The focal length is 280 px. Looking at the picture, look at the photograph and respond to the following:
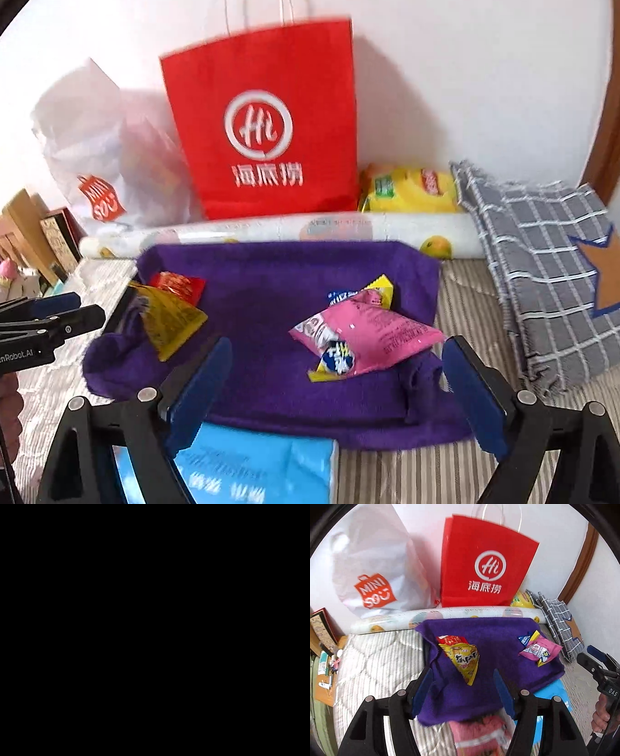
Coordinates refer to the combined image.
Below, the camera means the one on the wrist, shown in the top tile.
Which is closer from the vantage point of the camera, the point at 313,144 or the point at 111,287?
the point at 313,144

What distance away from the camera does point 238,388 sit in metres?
0.227

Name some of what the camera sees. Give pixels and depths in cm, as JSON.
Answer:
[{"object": "pink packet", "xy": [373, 334], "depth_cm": 19.1}, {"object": "red bag", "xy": [263, 124], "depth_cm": 29.5}, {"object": "roll", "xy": [286, 229], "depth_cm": 32.7}, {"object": "yellow bag", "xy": [409, 192], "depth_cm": 35.7}, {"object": "yellow packet", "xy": [167, 320], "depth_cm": 25.1}, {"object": "light-blue package", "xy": [258, 484], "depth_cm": 12.0}]

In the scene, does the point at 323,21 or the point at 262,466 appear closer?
the point at 262,466

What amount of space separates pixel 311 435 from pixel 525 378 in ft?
0.652

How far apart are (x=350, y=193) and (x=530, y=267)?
0.230m

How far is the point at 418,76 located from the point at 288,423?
436 millimetres

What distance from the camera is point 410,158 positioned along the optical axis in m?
0.407

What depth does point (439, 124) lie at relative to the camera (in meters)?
0.359

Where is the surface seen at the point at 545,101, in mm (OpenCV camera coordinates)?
(362, -246, 277)

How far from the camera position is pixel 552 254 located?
0.250 meters

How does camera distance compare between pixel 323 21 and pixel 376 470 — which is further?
pixel 323 21

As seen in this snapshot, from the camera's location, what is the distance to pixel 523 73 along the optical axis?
0.261 meters

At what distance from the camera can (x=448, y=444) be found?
0.165 meters

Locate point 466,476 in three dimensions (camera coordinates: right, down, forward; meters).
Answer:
(0.116, 0.175, 0.140)

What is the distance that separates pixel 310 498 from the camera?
113 mm

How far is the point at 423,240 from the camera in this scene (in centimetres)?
30.2

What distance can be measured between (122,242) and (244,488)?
0.386 m
